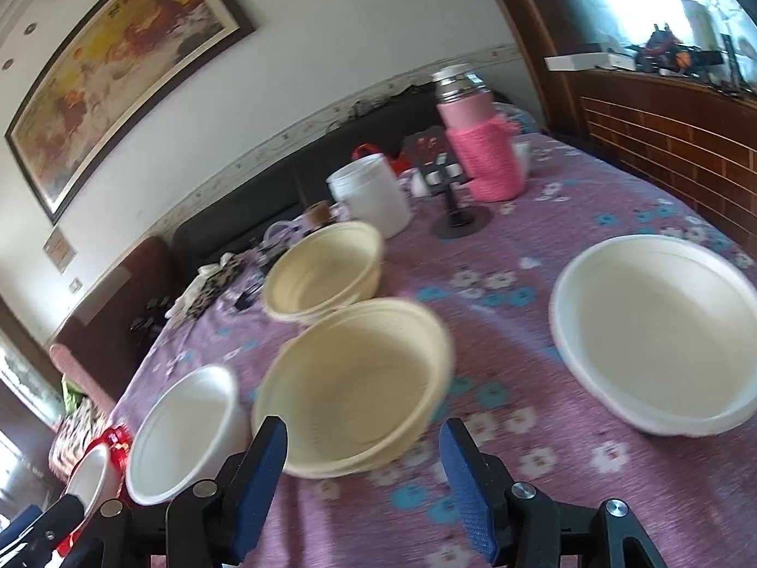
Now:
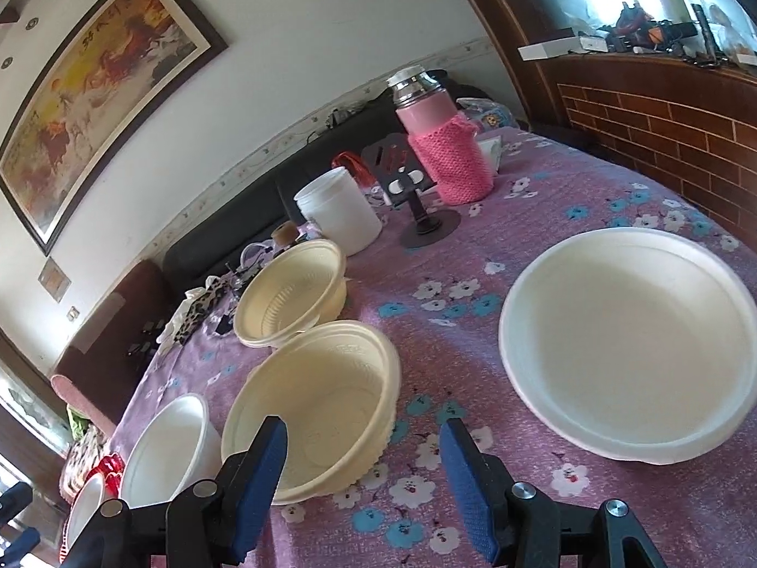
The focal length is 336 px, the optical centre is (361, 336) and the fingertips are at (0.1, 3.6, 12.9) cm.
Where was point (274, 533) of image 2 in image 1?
[305, 511]
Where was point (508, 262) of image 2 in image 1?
[543, 259]
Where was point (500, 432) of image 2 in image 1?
[543, 412]
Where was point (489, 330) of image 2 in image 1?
[527, 320]
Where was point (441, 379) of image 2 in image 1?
[483, 361]
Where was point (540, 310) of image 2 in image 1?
[582, 304]
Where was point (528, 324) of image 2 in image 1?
[572, 315]
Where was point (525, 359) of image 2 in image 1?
[571, 346]
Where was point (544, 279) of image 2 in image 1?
[585, 276]
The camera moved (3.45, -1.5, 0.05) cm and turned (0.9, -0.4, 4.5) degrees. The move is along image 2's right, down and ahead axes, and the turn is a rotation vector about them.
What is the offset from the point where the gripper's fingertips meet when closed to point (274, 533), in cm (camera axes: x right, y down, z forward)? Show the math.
Match in image 1: (305, 511)
Lens distortion: too large to triangulate
Depth by eye ≈ 20.4 cm
Right of the camera ≈ -6.2 cm
Down from the camera ≈ 14.1 cm
From the fingertips = (right, down, depth) - fingertips = (-6.2, 14.1, 20.4) - (0.1, 3.6, 12.9) = (-6.3, 10.5, 7.5) cm
If I closed now, would that point be between the fingertips? no
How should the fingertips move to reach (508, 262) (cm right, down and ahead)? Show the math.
Match in image 1: (543, 259)
Lens distortion: too large to triangulate
Depth by eye ≈ 27.6 cm
Right of the camera ≈ 13.3 cm
Down from the camera ≈ -6.6 cm
From the fingertips = (right, down, depth) - fingertips = (13.3, -6.6, 27.6) - (0.1, 3.6, 12.9) = (13.2, -10.2, 14.7) cm
If I closed now, would that point be between the fingertips? no
